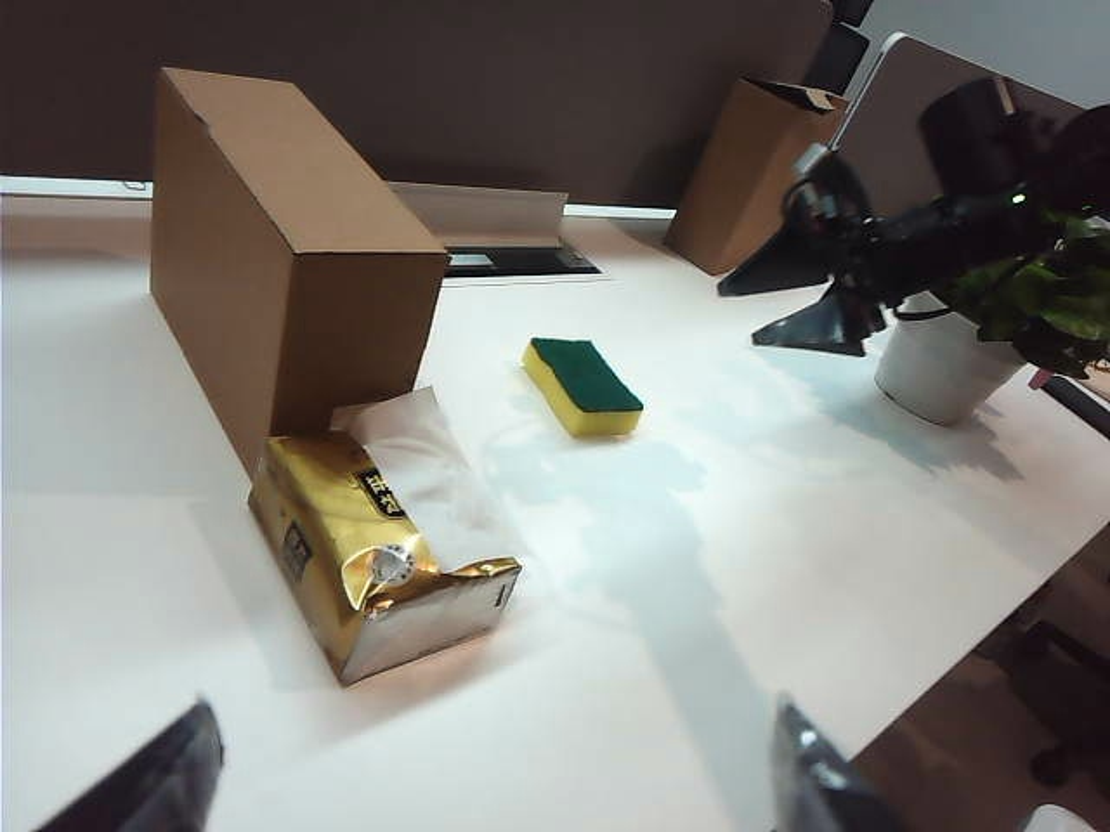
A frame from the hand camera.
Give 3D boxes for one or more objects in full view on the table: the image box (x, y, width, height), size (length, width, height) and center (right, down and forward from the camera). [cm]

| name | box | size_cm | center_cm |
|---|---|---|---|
| gold tissue pack | [250, 432, 272, 253] | [13.6, 9.7, 6.4] | [-10.3, 7.2, 45.4] |

